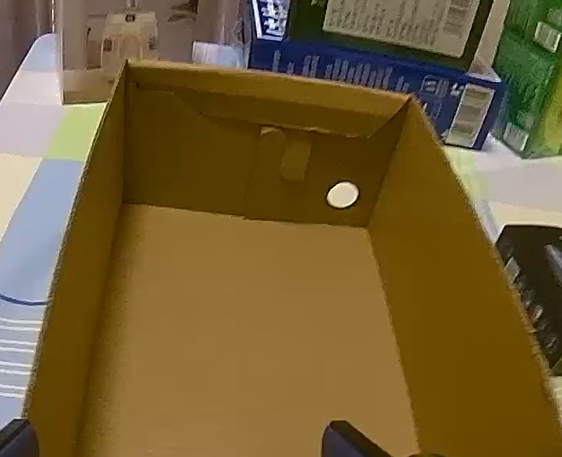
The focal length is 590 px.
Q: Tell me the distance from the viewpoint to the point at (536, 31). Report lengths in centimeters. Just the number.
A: 59.9
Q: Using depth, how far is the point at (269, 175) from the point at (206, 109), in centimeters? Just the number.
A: 7.3
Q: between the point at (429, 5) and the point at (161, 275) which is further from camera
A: point at (429, 5)
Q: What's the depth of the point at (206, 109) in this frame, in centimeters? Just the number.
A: 41.1
